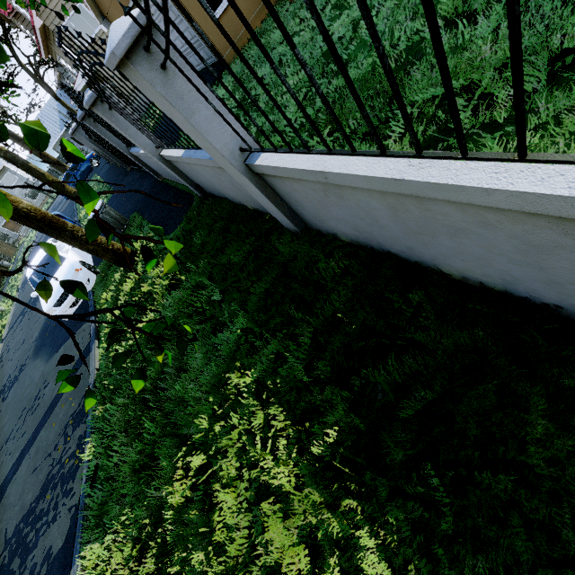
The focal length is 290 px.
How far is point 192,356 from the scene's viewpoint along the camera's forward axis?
4035mm

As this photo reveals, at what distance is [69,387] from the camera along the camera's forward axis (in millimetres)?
1544

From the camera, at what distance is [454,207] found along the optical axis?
159 centimetres

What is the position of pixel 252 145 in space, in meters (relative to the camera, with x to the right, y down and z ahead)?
(-0.36, -1.49, 3.01)

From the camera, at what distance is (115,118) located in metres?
5.15

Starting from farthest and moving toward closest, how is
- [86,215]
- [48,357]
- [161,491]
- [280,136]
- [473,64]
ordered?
[86,215]
[48,357]
[161,491]
[473,64]
[280,136]

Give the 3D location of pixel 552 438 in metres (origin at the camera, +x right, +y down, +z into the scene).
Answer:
(1.54, 0.88, 1.67)

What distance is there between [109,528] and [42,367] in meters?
7.00

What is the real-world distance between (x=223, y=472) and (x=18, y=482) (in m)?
6.36

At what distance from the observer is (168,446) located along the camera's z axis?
3531 mm

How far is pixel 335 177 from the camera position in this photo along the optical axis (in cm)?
208

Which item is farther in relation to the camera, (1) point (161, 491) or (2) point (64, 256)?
(2) point (64, 256)

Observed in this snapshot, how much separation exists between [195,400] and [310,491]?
1887mm

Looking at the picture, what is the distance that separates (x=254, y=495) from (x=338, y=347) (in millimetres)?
1619

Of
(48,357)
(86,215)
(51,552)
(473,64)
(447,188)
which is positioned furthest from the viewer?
(86,215)

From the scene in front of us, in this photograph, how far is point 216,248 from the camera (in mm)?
5355

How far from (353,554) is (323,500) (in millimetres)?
344

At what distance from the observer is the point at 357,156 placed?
1.94m

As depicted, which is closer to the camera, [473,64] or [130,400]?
[473,64]

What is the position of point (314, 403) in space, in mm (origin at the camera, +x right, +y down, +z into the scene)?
(264, 1120, 2768)

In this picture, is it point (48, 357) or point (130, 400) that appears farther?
point (48, 357)

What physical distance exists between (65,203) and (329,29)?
31.6 m

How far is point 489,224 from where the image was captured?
154 cm
